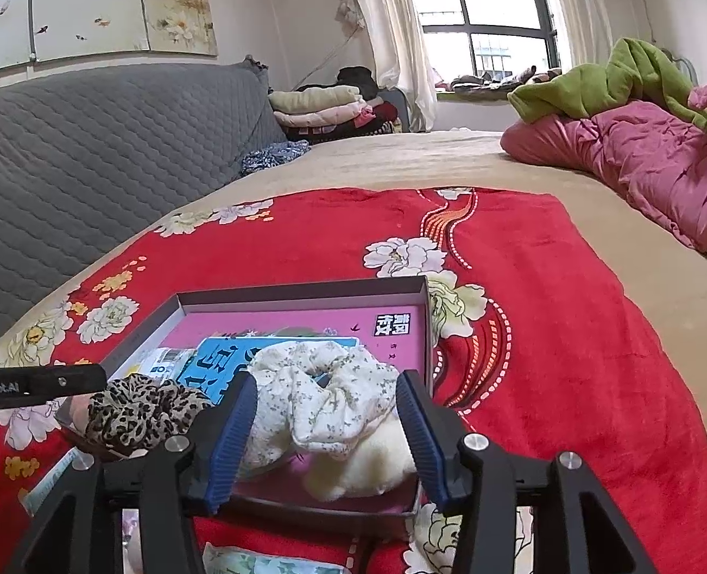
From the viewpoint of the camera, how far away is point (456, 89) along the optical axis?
7.737ft

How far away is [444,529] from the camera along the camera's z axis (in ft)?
0.420

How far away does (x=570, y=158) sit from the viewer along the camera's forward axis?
71.1 cm

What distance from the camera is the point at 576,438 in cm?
16.5

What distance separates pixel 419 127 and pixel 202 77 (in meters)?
1.704

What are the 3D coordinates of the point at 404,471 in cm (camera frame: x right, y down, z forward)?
(2.5, 8.4, 13.5)

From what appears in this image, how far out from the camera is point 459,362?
24.6cm

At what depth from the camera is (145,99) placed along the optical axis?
2.672 ft

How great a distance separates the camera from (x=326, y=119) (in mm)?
1688

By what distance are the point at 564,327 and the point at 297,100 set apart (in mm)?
1863

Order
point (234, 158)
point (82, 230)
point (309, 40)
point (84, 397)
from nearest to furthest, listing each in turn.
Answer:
point (84, 397) → point (82, 230) → point (234, 158) → point (309, 40)

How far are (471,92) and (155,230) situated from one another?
263.5 centimetres

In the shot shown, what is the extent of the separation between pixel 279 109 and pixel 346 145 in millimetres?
562

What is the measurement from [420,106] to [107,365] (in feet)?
8.440

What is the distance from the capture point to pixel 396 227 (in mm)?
486

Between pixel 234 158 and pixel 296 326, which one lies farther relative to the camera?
pixel 234 158

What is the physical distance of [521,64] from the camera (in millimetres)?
2601

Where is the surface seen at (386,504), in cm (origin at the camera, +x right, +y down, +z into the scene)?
(1.8, 10.2, 13.2)

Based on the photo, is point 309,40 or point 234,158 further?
point 309,40

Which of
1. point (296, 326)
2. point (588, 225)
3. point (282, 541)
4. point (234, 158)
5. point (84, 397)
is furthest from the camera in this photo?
point (234, 158)

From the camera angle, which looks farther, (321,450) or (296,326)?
(296,326)

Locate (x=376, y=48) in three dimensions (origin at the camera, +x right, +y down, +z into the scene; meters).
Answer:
(0.215, -1.850, 2.104)

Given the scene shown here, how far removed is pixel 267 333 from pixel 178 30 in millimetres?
1735
